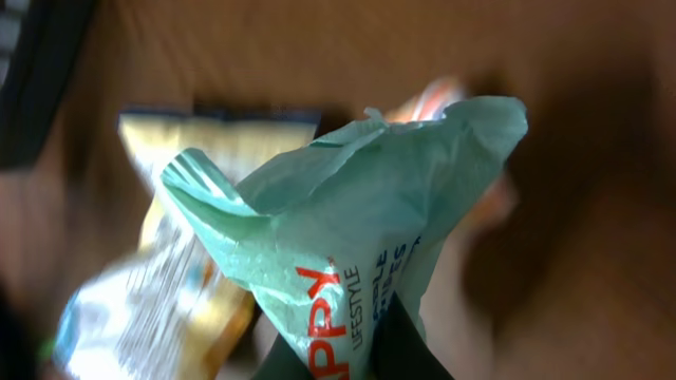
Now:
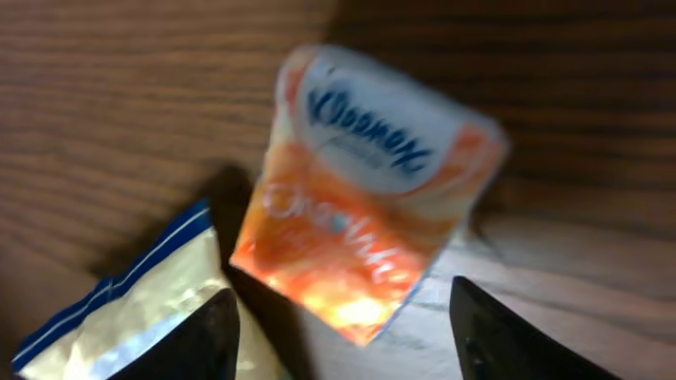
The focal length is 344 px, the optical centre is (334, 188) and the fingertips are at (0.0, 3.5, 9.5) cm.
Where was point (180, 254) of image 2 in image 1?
[287, 128]
